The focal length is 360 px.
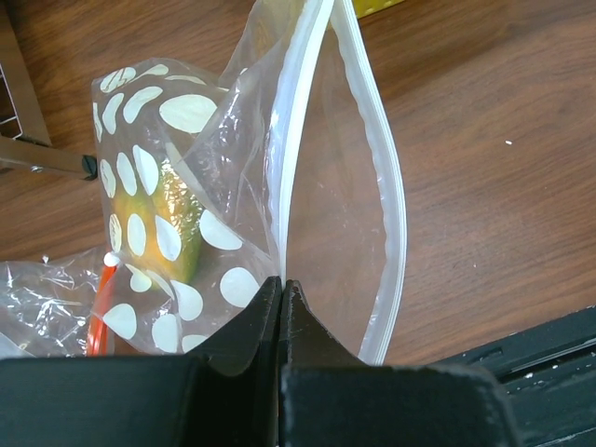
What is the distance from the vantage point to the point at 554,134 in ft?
1.027

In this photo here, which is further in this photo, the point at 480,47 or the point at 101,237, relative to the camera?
the point at 101,237

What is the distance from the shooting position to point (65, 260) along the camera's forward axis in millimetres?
339

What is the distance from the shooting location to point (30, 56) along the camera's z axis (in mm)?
336

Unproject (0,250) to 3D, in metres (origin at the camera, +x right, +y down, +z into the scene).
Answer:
(-0.293, 0.024, 0.346)

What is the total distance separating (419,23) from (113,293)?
354mm

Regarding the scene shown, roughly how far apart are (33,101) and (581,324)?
50.3 cm

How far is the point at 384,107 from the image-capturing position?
0.320 metres

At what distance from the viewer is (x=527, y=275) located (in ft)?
1.049

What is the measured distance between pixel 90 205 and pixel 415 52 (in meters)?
0.328

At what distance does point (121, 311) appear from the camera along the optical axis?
0.294m

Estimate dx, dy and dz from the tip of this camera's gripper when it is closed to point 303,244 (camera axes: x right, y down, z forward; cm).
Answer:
(0.7, -0.8, 17.7)

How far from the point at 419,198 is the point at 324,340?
0.258 meters

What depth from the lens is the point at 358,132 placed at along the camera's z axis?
316 millimetres

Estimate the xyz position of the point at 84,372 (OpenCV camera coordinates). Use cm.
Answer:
(-2.1, 1.4, 3.4)

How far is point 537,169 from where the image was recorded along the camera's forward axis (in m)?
0.315

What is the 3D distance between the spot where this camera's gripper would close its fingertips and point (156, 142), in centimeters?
12.2

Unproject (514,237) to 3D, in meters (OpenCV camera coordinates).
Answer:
(0.186, 0.009, 0.319)

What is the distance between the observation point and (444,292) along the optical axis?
325mm

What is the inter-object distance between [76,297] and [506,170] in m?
0.397

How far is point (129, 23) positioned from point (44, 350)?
0.982 ft

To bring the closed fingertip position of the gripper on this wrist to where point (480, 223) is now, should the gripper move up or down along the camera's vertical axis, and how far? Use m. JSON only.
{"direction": "up", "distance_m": 0.027}

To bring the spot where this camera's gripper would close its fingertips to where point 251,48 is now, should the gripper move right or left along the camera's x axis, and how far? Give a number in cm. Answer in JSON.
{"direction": "left", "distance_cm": 3.7}
